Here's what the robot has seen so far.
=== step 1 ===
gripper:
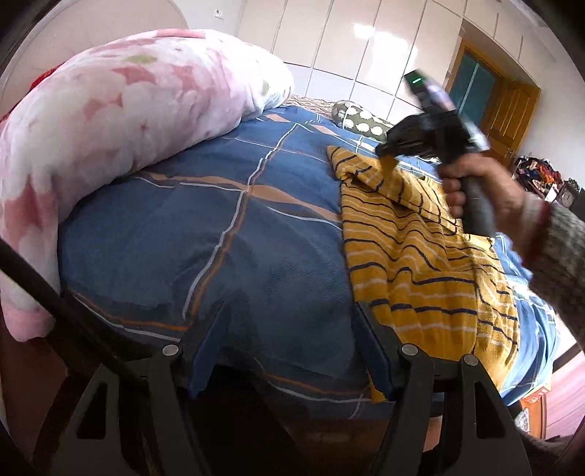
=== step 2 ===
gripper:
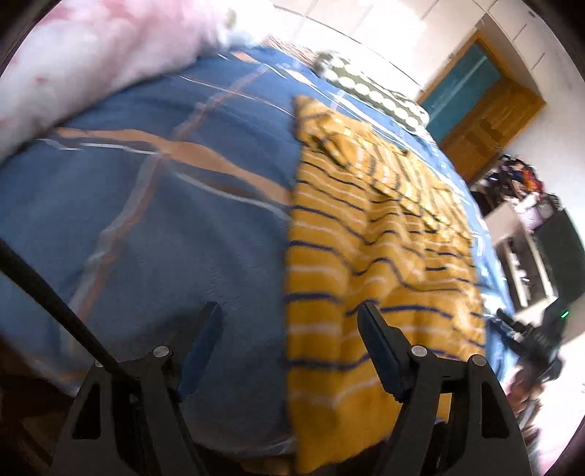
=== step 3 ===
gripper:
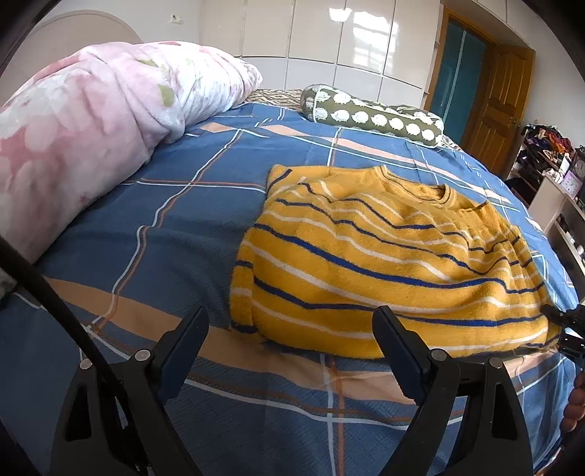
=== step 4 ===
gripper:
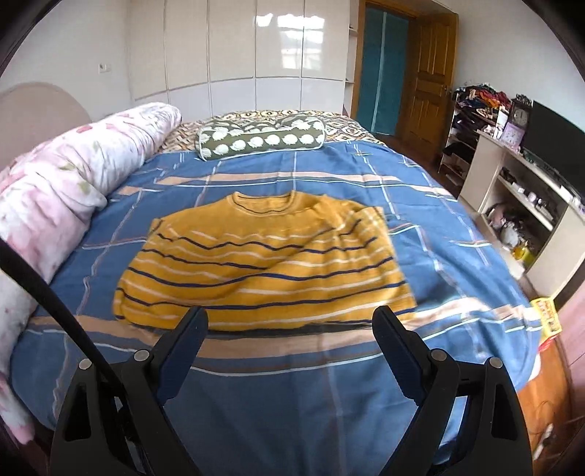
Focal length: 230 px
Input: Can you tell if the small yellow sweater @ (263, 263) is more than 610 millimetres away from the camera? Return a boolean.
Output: False
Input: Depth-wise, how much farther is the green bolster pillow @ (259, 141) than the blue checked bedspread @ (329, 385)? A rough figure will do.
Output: 413 millimetres.
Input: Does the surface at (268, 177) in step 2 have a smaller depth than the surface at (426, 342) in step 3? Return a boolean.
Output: False
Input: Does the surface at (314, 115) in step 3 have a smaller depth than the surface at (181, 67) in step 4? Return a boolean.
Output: True
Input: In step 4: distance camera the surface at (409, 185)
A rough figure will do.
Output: 518 millimetres.
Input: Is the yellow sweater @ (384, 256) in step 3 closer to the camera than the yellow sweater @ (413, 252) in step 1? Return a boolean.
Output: True
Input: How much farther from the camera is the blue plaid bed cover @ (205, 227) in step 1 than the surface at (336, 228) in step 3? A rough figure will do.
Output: 28 millimetres.
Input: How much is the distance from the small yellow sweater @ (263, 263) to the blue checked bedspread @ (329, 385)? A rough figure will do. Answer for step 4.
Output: 170 millimetres.
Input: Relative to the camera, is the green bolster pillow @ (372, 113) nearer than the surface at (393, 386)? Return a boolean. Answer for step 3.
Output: False
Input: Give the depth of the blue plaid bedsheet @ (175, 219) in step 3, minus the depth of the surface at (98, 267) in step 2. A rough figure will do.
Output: 111 millimetres.
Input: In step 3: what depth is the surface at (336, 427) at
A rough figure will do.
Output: 98 millimetres.
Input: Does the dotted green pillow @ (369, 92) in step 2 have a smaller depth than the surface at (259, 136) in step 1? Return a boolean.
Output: False
